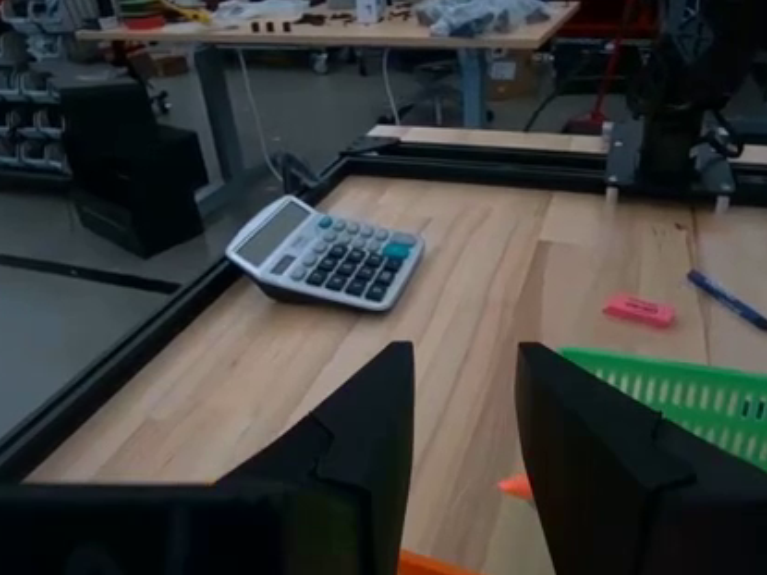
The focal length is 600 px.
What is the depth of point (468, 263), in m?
0.531
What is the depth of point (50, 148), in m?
2.751
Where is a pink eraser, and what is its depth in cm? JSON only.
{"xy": [638, 311], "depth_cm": 45.0}
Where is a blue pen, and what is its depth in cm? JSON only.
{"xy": [730, 300], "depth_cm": 45.5}
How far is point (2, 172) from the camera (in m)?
2.899
